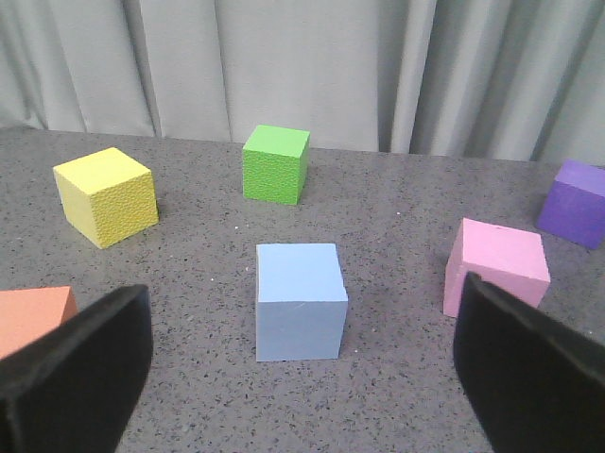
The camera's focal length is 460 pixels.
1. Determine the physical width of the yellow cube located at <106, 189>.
8.8 cm
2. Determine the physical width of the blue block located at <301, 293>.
6.0 cm
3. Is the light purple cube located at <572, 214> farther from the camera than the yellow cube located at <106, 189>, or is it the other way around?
the light purple cube
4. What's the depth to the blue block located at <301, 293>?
30.8 cm
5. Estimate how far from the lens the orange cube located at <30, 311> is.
27.9 cm
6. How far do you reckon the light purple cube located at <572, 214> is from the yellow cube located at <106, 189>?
44.2 cm
